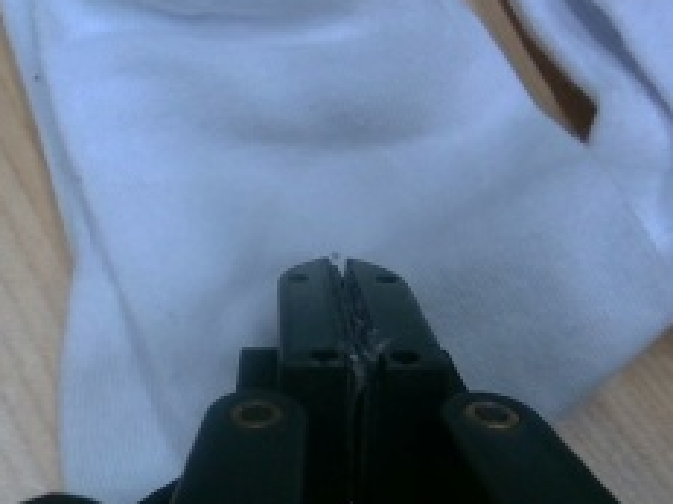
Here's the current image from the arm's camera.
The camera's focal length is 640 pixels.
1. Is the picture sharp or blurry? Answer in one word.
Blurry
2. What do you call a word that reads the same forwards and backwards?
A word that reads the same in both directions is called a palindrome.
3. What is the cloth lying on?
The cloth is lying on a light wooden surface.
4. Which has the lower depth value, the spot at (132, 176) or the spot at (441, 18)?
Looks like the spot at (132, 176).
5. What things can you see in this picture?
A black gripper, some pale fabric and a wooden surface are in view.
